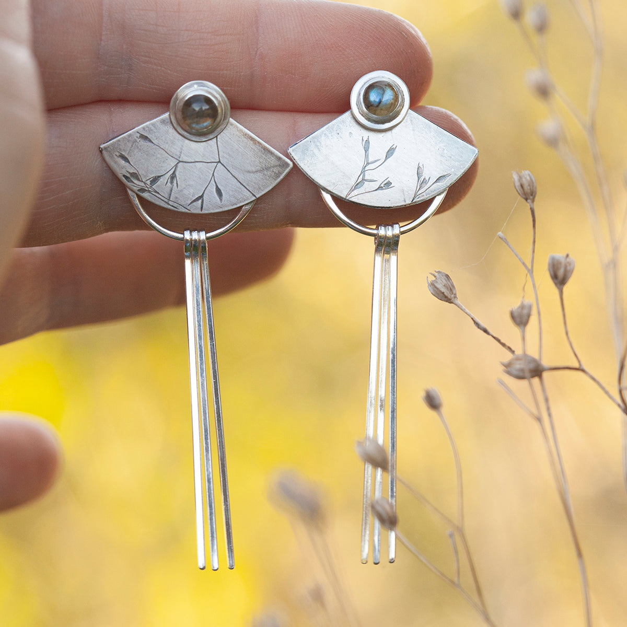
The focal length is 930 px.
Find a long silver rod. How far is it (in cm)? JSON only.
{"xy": [204, 396], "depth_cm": 12.7}
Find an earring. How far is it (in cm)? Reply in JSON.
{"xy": [382, 181], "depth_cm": 13.1}
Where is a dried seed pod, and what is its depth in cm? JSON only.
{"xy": [298, 496], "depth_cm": 10.9}
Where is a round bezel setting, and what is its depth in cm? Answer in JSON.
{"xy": [393, 96], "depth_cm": 13.0}
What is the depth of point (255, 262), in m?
0.154
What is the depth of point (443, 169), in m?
0.131
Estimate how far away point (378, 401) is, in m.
0.130
